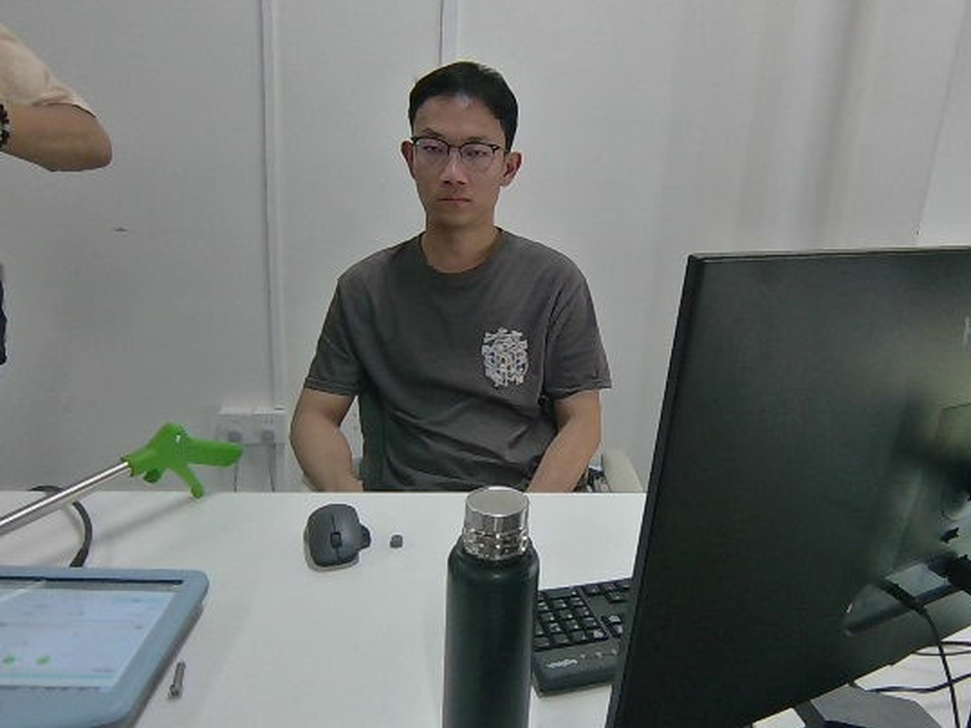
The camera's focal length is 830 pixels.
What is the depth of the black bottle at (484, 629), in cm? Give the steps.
True size ≈ 6.4 cm
Endpoints: (446, 628), (531, 632)
Size in pixels = √((531 - 446)² + (632 - 628)²) = 85 px
Distance = focal length · true size / size in pixels = 830 · 6.4 / 85 = 62.5 cm
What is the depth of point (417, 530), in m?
1.01
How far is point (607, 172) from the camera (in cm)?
224.6
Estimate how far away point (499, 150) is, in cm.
138.6
